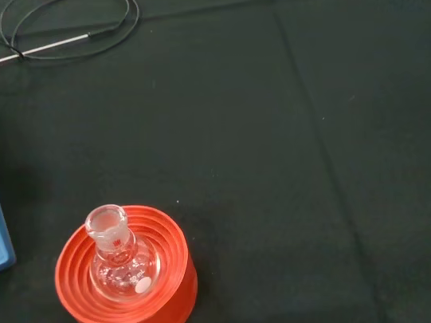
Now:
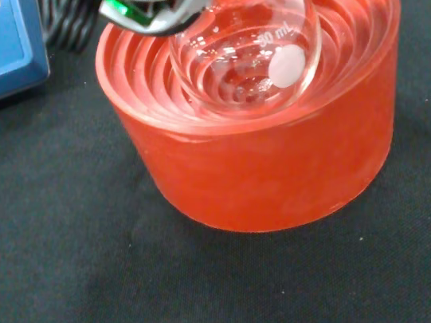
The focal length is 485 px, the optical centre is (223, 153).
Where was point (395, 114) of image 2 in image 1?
[199, 281]
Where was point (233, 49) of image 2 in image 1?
[119, 278]
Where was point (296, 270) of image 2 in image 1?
out of view
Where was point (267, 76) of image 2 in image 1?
[135, 287]
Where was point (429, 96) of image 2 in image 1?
[214, 270]
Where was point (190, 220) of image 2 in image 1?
out of view
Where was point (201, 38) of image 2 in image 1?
[104, 270]
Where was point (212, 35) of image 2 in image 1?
[110, 271]
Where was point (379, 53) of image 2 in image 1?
[178, 283]
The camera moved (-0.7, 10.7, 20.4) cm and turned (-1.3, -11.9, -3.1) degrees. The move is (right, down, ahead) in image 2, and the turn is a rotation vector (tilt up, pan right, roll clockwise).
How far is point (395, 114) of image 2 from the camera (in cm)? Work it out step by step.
Same point in image 1: (199, 281)
Lens distortion: small
With the camera's turn undone = (199, 281) rotated by (1.3, 11.9, 3.1) degrees = (294, 272)
Disparity in y = 272 − 114 = 158 px
Pixels from centre = 272 − 153 = 119 px
Depth = (focal length × move down − pixels from centre × move ahead) / disparity = (485 × 10.7 − 119 × 20.4) / 158 = (5189.5 − 2427.6) / 158 = 2761.9 / 158 = 17.5 cm
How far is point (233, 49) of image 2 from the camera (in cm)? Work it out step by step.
Same point in image 1: (119, 278)
Lens distortion: small
With the camera's turn undone = (119, 278) rotated by (1.3, 11.9, 3.1) degrees = (215, 261)
Disparity in y = 261 − 49 = 212 px
Pixels from centre = 261 − 153 = 108 px
Depth = (focal length × move down − pixels from centre × move ahead) / disparity = (485 × 10.7 − 108 × 20.4) / 212 = (5189.5 − 2203.2) / 212 = 2986.3 / 212 = 14.1 cm
